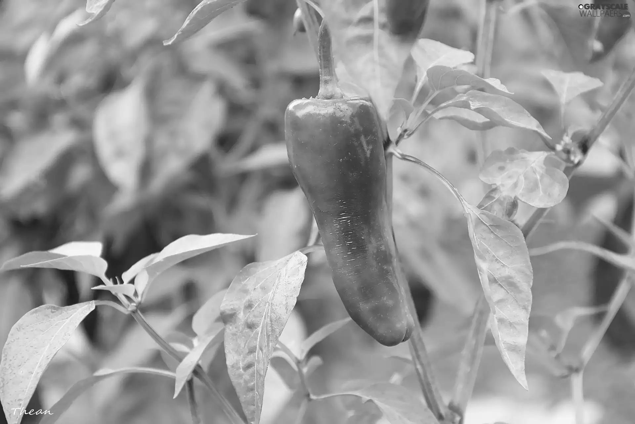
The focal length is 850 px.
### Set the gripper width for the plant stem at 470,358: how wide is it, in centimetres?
0.7 centimetres

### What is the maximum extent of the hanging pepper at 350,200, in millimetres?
104 millimetres

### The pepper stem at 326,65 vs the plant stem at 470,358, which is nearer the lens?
The pepper stem

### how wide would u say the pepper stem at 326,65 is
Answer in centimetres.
0.5 centimetres

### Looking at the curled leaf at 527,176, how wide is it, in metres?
0.016 metres

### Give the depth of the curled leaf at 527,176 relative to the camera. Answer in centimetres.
27.2 centimetres

